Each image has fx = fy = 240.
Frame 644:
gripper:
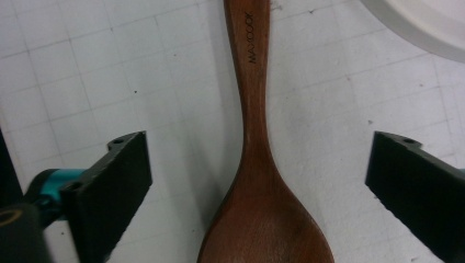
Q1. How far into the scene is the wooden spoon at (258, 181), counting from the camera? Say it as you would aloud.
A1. twelve centimetres

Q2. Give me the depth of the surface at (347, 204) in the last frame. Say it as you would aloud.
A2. fourteen centimetres

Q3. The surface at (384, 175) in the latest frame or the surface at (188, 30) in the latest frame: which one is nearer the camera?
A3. the surface at (384, 175) in the latest frame

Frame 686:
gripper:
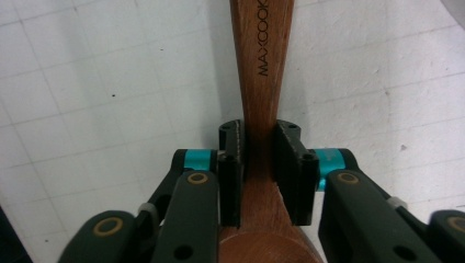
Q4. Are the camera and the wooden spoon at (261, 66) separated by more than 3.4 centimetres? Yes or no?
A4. yes

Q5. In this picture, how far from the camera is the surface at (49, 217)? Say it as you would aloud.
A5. twelve centimetres

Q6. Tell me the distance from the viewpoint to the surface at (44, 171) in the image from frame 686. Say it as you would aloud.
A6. twelve centimetres

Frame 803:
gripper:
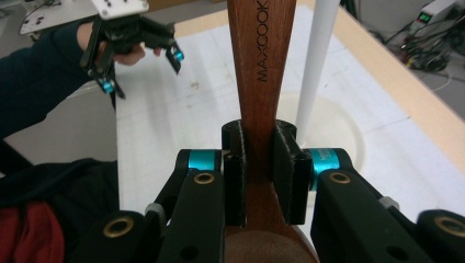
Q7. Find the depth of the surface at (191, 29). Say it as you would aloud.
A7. sixty-three centimetres

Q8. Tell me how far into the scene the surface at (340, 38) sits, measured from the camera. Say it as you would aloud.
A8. fifty-four centimetres

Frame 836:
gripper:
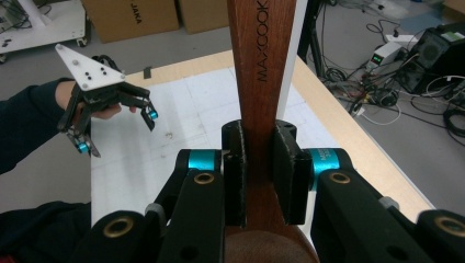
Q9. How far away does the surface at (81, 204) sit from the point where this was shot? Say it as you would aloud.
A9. sixty-one centimetres

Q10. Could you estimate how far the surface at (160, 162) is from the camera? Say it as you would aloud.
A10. fifty centimetres

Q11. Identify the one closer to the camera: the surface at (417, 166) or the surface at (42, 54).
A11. the surface at (417, 166)

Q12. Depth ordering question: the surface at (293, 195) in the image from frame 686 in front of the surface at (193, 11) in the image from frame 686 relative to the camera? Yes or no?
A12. yes

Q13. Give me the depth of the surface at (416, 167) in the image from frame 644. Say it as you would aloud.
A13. seven centimetres

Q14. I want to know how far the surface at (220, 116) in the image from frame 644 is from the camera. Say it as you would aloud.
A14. thirteen centimetres

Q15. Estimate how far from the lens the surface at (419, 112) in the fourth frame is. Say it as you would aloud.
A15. one hundred forty centimetres

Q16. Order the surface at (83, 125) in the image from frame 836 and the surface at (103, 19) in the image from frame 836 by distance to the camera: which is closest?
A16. the surface at (83, 125) in the image from frame 836

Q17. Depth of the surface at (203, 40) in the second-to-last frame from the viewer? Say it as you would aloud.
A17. fifty-eight centimetres

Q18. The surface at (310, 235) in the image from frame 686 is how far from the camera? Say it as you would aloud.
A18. eleven centimetres

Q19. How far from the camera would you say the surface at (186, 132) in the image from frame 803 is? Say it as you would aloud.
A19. forty-four centimetres

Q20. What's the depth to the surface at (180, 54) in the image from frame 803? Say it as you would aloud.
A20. thirty-nine centimetres

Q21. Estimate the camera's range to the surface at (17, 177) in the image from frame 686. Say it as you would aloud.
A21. twelve centimetres

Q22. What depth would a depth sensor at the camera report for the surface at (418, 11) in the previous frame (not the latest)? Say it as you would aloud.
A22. one hundred fifty-five centimetres

